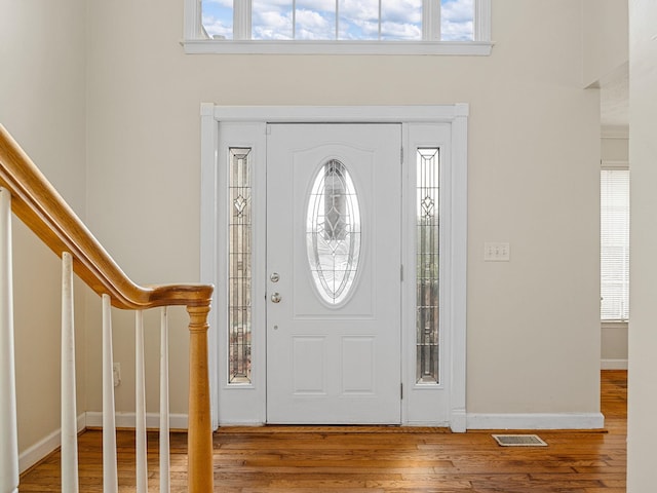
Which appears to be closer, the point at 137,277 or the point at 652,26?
the point at 652,26

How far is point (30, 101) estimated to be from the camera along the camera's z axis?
2.96 metres

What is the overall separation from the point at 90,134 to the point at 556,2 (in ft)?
10.4

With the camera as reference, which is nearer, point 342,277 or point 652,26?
point 652,26

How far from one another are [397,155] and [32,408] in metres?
2.61

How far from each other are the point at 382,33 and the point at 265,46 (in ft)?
2.58

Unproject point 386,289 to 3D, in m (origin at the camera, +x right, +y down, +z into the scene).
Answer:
(0.38, 0.28, 3.60)

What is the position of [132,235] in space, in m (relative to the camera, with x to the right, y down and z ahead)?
(-1.28, -0.07, 3.54)

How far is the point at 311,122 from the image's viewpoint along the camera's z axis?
3.58m

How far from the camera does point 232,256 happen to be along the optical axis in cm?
361

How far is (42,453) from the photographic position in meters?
2.99

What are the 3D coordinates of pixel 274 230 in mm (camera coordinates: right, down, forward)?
(-357, -105, 3586)

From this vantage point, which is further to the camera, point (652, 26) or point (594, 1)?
point (594, 1)

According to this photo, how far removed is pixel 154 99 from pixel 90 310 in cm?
144

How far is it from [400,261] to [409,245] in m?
0.12

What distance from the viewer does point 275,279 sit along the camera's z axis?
141 inches

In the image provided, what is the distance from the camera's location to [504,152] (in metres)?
3.55

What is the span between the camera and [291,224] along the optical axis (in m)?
3.59

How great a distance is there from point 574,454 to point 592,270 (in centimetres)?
117

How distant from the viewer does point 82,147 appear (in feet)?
11.5

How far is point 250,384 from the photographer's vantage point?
3596 mm
